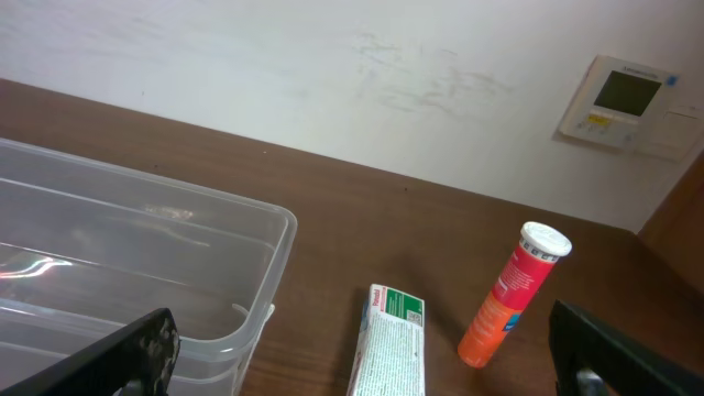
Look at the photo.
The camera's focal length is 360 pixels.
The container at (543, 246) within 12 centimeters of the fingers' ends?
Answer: no
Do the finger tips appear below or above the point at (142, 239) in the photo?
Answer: below
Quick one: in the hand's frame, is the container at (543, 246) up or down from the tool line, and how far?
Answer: down by 6.1 centimeters
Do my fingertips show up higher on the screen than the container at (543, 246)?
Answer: no
